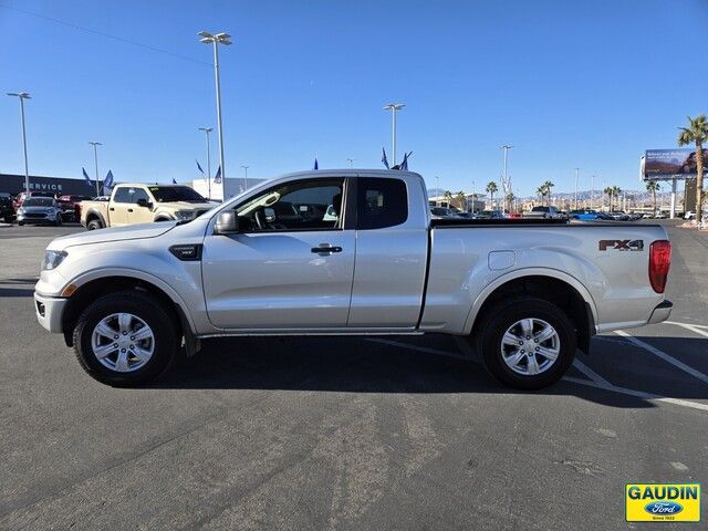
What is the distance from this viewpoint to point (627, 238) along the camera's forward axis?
15.4ft

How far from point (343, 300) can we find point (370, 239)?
568mm

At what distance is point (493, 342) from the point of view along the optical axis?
4652mm

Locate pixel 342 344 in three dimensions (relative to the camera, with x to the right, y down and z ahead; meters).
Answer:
(-0.13, 0.90, 6.21)

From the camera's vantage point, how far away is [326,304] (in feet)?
15.3

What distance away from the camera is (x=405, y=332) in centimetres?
484

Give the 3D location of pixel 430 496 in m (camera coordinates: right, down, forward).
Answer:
(0.44, 1.32, 3.11)

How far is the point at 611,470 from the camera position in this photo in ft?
11.2

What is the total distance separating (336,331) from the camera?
478 cm

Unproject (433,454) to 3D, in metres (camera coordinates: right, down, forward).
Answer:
(0.52, 1.25, 3.60)

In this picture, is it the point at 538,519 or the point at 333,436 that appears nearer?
the point at 538,519

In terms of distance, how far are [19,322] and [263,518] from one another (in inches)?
229

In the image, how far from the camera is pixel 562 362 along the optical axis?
4.66m

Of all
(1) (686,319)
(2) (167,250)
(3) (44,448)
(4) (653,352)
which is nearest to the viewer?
(3) (44,448)

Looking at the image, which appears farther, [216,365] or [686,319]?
[686,319]

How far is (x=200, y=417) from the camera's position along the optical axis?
13.6 feet

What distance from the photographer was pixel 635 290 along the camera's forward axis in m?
4.71

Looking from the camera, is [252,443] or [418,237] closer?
[252,443]

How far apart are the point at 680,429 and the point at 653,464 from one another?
0.69 meters

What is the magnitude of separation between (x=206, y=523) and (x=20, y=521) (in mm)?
961

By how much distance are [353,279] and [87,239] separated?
2.35 metres

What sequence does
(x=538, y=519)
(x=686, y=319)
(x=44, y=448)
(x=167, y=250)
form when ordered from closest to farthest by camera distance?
(x=538, y=519) < (x=44, y=448) < (x=167, y=250) < (x=686, y=319)

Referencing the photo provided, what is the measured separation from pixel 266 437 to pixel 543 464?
6.13 ft
